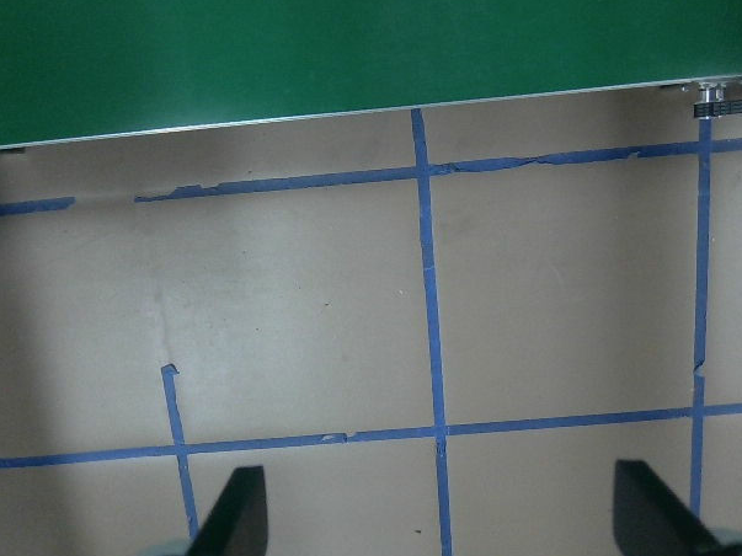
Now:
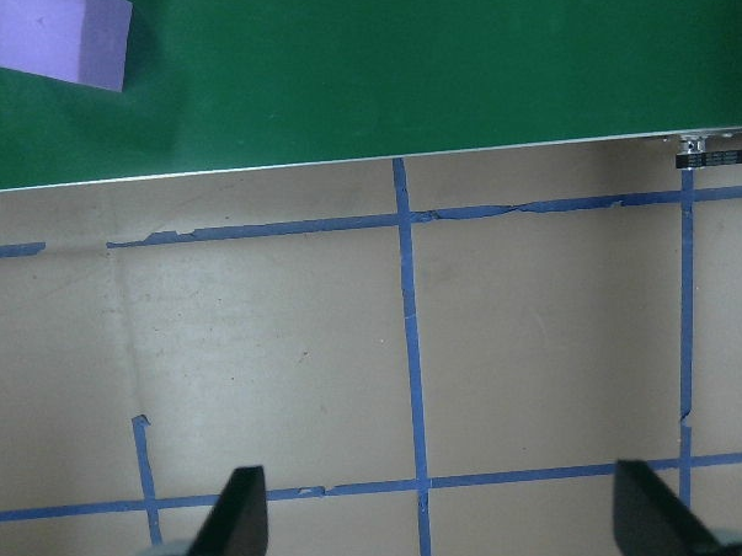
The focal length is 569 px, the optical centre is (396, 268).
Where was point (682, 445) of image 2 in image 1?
[695, 395]
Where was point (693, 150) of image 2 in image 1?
[711, 99]
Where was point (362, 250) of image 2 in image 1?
[381, 203]
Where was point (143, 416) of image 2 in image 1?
[172, 365]
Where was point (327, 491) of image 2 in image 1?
[349, 437]
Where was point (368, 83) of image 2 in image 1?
[388, 31]
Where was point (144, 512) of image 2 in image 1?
[174, 457]
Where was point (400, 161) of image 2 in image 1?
[418, 112]
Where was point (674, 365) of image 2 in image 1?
[689, 316]
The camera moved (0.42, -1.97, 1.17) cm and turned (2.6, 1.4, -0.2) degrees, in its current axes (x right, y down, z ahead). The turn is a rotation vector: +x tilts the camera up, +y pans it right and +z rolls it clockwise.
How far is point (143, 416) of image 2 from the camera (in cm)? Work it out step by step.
In image 1: (172, 365)
Lens distortion: small
Corrected for the turn = (172, 365) rotated by (-2.6, -1.4, 0.2) degrees = (153, 392)
Parallax in y = 392 − 416 = -24 px
Pixels from centre = 392 − 268 = 124 px
Depth = (focal length × move down − pixels from centre × move ahead) / parallax = (569 × (-1.97) − 124 × 1.17) / (-24) = (-1120.93 − 145.08) / (-24) = -1266.01 / (-24) = 52.8 cm
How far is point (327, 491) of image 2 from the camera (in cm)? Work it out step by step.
In image 1: (349, 437)
Lens distortion: small
Corrected for the turn = (349, 437) rotated by (-2.6, -1.4, 0.2) degrees = (334, 466)
Parallax in y = 466 − 491 = -25 px
Pixels from centre = 466 − 268 = 198 px
Depth = (focal length × move down − pixels from centre × move ahead) / parallax = (569 × (-1.97) − 198 × 1.17) / (-25) = (-1120.93 − 231.66) / (-25) = -1352.59 / (-25) = 54.1 cm
